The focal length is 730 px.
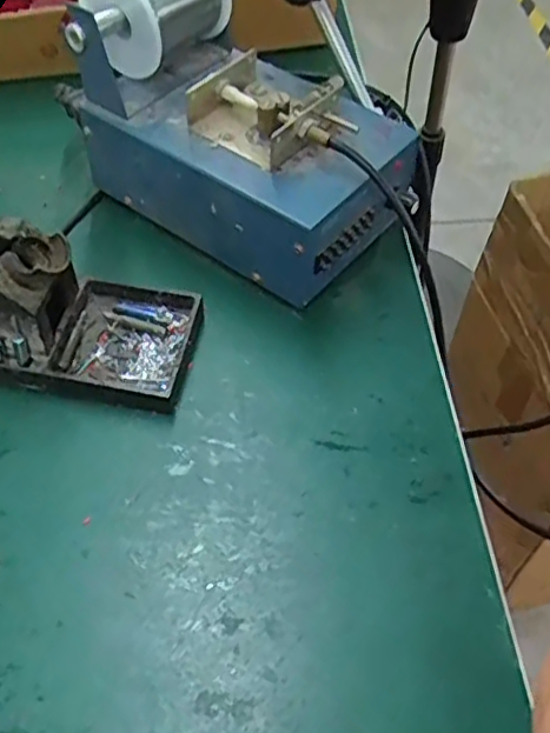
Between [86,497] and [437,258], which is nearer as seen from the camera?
[86,497]

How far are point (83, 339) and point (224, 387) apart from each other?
0.088 m

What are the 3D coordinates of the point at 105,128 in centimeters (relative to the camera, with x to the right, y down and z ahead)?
(-10.8, -15.2, 46.1)

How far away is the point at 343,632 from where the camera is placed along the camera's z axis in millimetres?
333

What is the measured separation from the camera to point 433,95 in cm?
124.1

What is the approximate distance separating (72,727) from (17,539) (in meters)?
0.091

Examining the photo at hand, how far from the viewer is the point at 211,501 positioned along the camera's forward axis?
36.8 centimetres

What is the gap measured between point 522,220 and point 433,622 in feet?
2.017

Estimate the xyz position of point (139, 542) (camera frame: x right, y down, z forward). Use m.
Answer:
(-0.065, 0.085, 0.351)

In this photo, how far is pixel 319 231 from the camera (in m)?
0.414

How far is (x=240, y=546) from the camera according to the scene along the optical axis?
353 mm

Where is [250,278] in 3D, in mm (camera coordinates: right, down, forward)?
(-16, -56, 459)

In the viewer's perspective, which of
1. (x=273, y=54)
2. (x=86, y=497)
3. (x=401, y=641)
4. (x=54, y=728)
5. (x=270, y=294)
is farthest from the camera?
(x=273, y=54)

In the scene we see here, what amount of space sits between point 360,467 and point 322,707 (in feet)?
0.393

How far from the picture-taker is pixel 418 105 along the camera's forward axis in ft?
4.237

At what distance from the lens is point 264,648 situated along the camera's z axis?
32.4 centimetres

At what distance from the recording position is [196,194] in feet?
1.442

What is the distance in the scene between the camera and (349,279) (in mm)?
470

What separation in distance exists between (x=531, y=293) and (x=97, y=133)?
21.13 inches

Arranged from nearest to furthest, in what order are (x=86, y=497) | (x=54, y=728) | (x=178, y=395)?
(x=54, y=728) < (x=86, y=497) < (x=178, y=395)

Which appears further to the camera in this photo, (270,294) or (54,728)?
(270,294)

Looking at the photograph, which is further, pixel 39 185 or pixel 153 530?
pixel 39 185

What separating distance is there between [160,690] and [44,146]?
1.346ft
